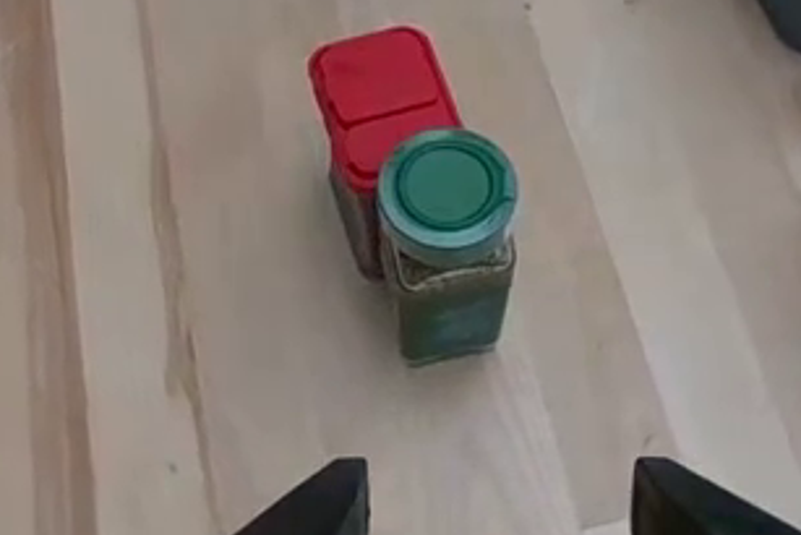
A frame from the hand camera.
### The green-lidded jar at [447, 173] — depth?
Approximately 270 millimetres

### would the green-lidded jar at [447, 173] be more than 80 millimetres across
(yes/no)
No

